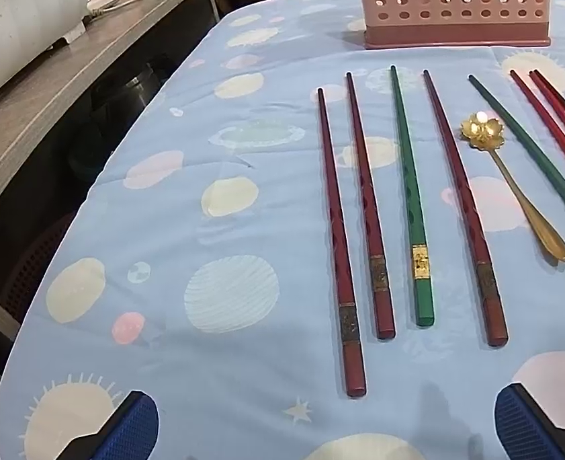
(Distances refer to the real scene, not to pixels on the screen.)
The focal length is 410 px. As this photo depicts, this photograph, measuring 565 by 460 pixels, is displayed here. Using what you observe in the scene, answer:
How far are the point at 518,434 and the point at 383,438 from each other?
5.8cm

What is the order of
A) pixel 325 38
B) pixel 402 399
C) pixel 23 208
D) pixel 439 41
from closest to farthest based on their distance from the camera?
pixel 402 399
pixel 439 41
pixel 325 38
pixel 23 208

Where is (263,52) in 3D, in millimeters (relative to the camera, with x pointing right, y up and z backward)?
(-24, 189, -411)

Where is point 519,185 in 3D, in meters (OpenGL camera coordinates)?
(0.129, 0.027, -0.200)

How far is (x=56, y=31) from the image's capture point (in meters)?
0.432

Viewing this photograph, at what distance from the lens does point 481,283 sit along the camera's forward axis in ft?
0.535

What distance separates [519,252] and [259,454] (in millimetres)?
146

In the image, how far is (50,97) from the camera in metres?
0.304

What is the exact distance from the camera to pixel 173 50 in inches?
29.27

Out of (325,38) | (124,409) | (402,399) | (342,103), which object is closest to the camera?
(124,409)

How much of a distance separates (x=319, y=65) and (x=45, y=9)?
0.348m

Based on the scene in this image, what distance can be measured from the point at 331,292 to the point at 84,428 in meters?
0.134

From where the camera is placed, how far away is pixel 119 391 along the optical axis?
17.3 cm

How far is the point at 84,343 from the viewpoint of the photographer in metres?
0.197

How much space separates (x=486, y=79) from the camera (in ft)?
0.929

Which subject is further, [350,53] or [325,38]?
[325,38]

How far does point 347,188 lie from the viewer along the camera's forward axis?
9.02 inches

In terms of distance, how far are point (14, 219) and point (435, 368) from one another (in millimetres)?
688

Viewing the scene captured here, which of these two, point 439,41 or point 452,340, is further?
point 439,41

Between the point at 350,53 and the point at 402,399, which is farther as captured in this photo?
the point at 350,53

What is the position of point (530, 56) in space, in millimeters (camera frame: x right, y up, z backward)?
(214, 161, -297)

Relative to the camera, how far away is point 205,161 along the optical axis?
28.4cm

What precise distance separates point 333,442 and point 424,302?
0.068 meters
